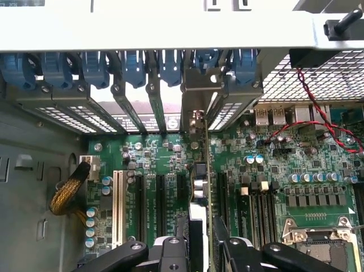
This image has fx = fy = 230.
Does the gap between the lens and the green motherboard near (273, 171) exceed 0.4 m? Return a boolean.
false

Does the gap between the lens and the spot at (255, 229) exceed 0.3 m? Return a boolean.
false

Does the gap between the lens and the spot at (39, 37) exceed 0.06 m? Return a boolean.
true

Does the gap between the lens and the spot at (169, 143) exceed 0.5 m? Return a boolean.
false

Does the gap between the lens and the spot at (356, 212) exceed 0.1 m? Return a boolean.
true

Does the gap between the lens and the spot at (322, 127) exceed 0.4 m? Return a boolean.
false

